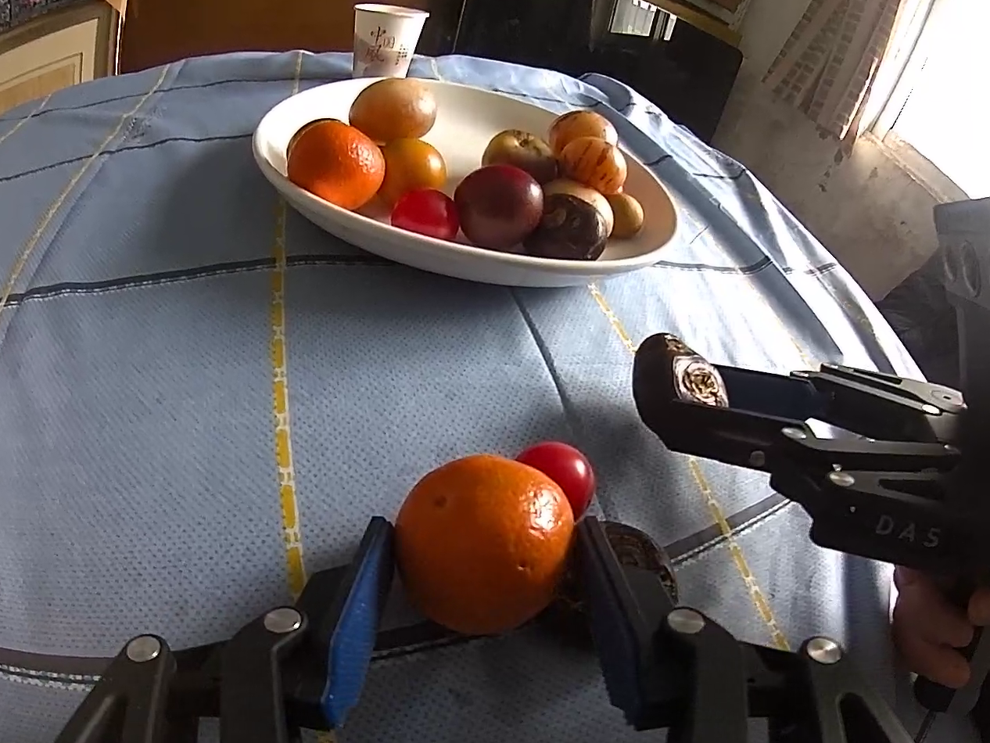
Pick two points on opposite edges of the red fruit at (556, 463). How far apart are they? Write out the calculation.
Physical size ≈ 2.4 cm
Edges: (536, 444), (592, 497)
Apparent size = √((592 − 536)² + (497 − 444)²) = 77 px
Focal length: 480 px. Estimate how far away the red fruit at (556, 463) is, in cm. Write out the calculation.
Distance from the camera = focal length × physical size ÷ apparent size = 480 × 2.4 ÷ 77 = 15.0 cm
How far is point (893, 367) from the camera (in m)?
0.30
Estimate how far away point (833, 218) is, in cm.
113.9
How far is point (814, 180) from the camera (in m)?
1.15
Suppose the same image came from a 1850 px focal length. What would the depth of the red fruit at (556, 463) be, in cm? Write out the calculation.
Distance from the camera = focal length × physical size ÷ apparent size = 1850 × 2.4 ÷ 77 = 57.7 cm
